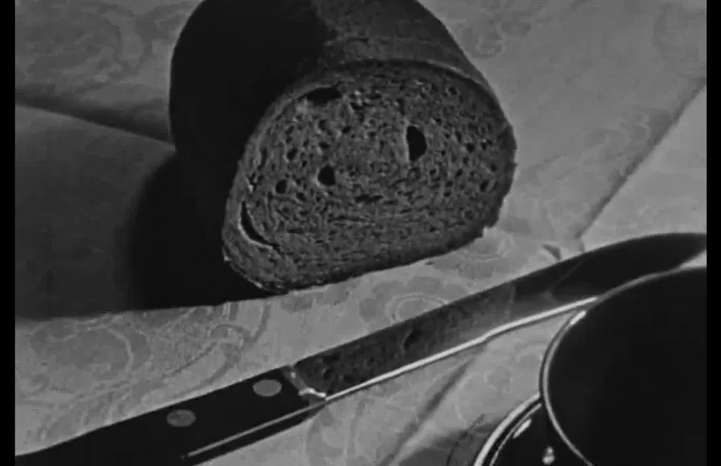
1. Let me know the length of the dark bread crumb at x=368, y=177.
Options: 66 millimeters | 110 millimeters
110 millimeters
